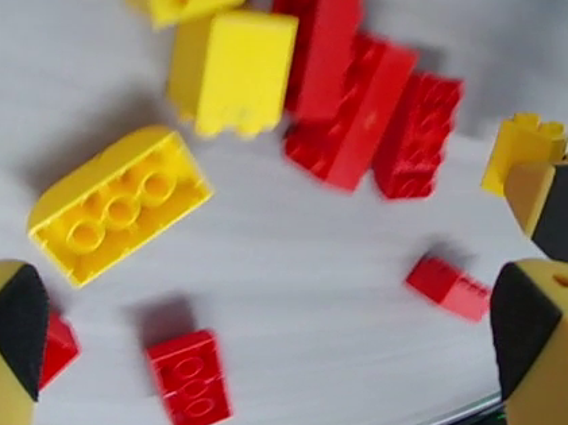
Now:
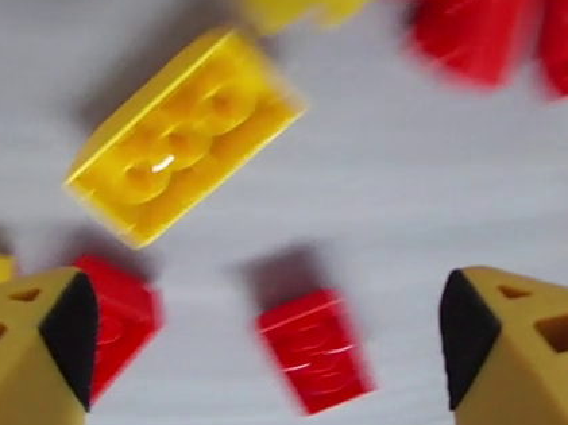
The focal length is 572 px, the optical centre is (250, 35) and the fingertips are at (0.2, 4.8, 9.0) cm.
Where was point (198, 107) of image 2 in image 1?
[138, 185]
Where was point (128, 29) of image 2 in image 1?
[80, 115]
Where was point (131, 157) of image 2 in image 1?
[79, 217]
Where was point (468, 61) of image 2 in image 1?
[332, 169]
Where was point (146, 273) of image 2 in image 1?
[61, 308]
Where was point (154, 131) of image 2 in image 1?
[99, 199]
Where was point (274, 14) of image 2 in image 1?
[210, 126]
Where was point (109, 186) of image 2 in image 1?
[59, 238]
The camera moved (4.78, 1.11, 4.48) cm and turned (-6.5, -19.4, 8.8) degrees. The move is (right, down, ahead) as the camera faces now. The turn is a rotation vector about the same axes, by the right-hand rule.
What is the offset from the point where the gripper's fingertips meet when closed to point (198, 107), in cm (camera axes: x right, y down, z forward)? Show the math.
In image 1: (138, 185)
Lens distortion: small
With the camera's turn undone = (138, 185) rotated by (6.5, 19.4, -8.8) degrees = (352, 117)
Disparity in x = 352 - 198 = 154 px
Pixels from centre = 352 - 250 = 102 px
Depth = (focal length * move right - pixels from centre * move ahead) / disparity = (572 * 4.78 - 102 * 4.48) / 154 = (2734.16 - 456.96) / 154 = 2277.2 / 154 = 14.8 cm
Right of the camera = (x - centre x) * depth / focal length = (198 - 250) * 14.8 / 572 = -1.3 cm
Down from the camera = (y - centre y) * depth / focal length = (107 - 35) * 14.8 / 572 = 1.9 cm
Offset = (right, down, depth) - fingertips = (-1.3, 1.9, 14.8) - (0.2, 4.8, 9.0) = (-1.5, -2.9, 5.8) cm
Between the fingers? no
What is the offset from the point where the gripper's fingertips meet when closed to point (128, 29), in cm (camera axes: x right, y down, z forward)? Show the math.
In image 1: (80, 115)
Lens distortion: small
With the camera's turn undone = (80, 115) rotated by (6.5, 19.4, -8.8) degrees = (287, 57)
Disparity in x = 287 - 128 = 159 px
Pixels from centre = 287 - 250 = 37 px
Depth = (focal length * move right - pixels from centre * move ahead) / disparity = (572 * 4.78 - 37 * 4.48) / 159 = (2734.16 - 165.76) / 159 = 2568.4 / 159 = 16.2 cm
Right of the camera = (x - centre x) * depth / focal length = (128 - 250) * 16.2 / 572 = -3.5 cm
Down from the camera = (y - centre y) * depth / focal length = (29 - 35) * 16.2 / 572 = -0.2 cm
Offset = (right, down, depth) - fingertips = (-3.5, -0.2, 16.2) - (0.2, 4.8, 9.0) = (-3.7, -5.0, 7.2) cm
Between the fingers? no
